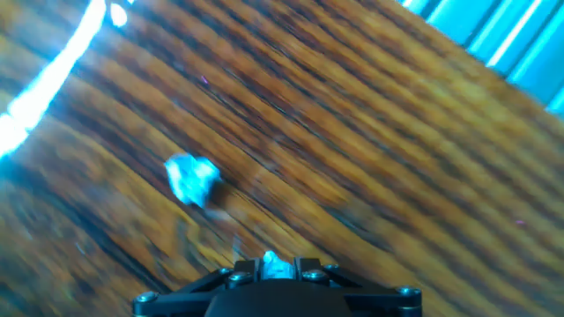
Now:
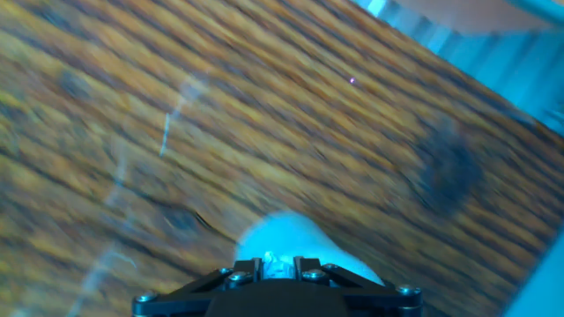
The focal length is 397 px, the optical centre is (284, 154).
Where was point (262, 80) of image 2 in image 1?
[452, 291]
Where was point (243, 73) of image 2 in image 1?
[434, 280]
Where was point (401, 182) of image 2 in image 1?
out of view
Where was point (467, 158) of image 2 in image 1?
out of view
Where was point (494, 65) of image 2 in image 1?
out of view
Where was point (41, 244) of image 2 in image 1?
out of view
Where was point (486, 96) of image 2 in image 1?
out of view
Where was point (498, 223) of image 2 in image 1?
out of view
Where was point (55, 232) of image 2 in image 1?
out of view
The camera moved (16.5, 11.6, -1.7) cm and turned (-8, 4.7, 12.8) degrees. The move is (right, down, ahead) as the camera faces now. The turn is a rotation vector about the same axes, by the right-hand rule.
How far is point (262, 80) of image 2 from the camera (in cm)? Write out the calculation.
Same point in image 1: (452, 291)
Lens distortion: small
Corrected for the turn = (452, 291) rotated by (8, -4.7, -12.8) degrees = (429, 194)
Parallax in x = 429 - 262 = 167 px
Pixels from centre = 429 - 284 = 145 px
Depth = (focal length · move right - pixels from centre · move ahead) / parallax = (397 · 16.5 - 145 · (-1.7)) / 167 = (6550.5 - (-246.5)) / 167 = 6797 / 167 = 40.7 cm
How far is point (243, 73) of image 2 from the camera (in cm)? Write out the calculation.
Same point in image 1: (434, 280)
Lens distortion: small
Corrected for the turn = (434, 280) rotated by (8, -4.7, -12.8) degrees = (411, 189)
Parallax in x = 411 - 243 = 168 px
Pixels from centre = 411 - 284 = 127 px
Depth = (focal length · move right - pixels from centre · move ahead) / parallax = (397 · 16.5 - 127 · (-1.7)) / 168 = (6550.5 - (-215.9)) / 168 = 6766.4 / 168 = 40.3 cm
